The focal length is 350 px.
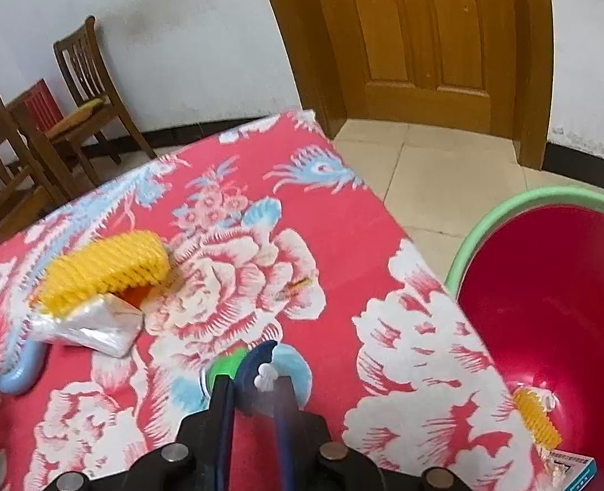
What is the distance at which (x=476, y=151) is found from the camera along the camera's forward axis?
4.014ft

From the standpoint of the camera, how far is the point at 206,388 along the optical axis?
0.150m

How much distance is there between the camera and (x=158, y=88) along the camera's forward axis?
1538 millimetres

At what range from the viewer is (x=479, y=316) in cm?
27.2

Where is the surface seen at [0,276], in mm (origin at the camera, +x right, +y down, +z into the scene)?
(-348, 21, 287)

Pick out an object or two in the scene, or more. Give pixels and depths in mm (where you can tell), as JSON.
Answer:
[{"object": "red bin", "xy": [593, 330]}, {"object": "tablecloth", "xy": [283, 206], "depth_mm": 245}, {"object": "green-and-blue toy", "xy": [241, 367]}]

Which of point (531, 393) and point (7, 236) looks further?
point (7, 236)

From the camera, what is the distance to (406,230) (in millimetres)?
998

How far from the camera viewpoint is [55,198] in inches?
39.56

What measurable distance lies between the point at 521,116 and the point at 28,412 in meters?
1.538

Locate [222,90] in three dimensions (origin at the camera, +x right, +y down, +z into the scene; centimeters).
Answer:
(-34.0, -73.2, 145.7)

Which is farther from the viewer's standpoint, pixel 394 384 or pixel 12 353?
pixel 12 353

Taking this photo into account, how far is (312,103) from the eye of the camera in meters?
1.350

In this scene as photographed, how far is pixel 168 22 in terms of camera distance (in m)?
1.238

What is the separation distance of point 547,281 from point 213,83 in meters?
1.544

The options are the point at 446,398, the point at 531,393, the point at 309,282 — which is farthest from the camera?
the point at 531,393

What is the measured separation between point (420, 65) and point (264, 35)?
628mm

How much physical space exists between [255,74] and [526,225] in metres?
1.369
